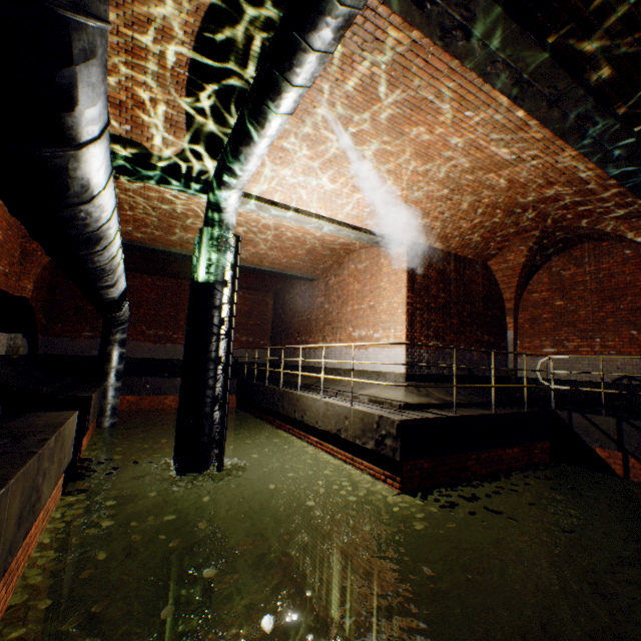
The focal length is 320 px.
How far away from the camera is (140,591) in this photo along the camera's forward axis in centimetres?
796

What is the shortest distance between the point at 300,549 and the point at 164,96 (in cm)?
974

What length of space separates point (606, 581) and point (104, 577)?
11483 millimetres

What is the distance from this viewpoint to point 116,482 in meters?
11.6

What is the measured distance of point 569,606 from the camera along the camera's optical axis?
713 centimetres

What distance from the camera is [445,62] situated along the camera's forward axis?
3801 mm

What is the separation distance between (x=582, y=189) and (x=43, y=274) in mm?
15426

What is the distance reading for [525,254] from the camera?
9828 mm

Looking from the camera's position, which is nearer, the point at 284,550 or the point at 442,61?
the point at 442,61

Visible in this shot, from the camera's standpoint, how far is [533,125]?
4.71 meters

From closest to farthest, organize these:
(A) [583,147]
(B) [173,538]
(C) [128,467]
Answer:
1. (A) [583,147]
2. (B) [173,538]
3. (C) [128,467]

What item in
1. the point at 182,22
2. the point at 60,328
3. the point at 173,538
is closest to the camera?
the point at 182,22

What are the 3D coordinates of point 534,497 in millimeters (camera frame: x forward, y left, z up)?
(7230, -4824, -3988)

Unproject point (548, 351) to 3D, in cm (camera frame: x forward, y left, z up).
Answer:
(1014, -721, -97)

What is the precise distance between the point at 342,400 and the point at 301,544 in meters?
3.75

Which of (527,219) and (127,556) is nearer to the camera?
(527,219)

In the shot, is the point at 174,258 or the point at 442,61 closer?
the point at 442,61

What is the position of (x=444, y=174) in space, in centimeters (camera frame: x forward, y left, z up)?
(650, -251, 296)

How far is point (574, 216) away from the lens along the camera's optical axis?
26.0 ft

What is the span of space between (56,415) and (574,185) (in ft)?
32.0

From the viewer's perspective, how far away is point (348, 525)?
21.1 ft

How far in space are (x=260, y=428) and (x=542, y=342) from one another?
9735 millimetres

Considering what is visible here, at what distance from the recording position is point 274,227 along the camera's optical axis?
946 cm
